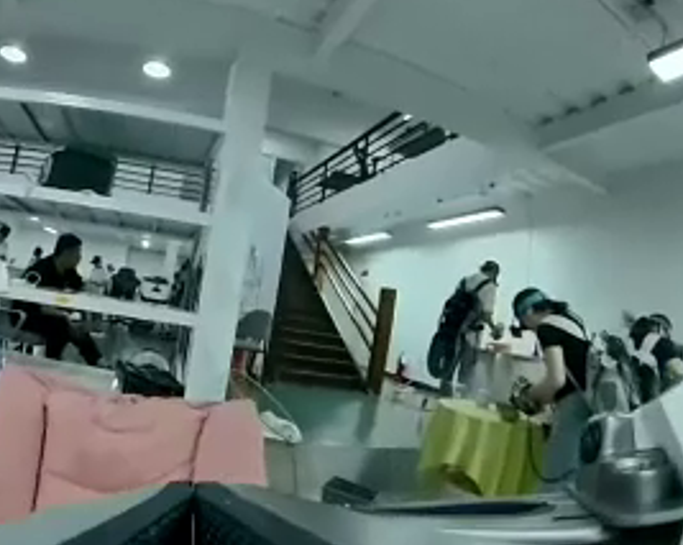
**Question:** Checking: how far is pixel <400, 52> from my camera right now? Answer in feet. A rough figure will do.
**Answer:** Around 8 ft

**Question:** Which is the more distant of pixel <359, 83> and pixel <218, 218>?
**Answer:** Pixel <359, 83>

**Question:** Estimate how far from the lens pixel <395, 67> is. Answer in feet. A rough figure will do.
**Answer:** Around 9 ft

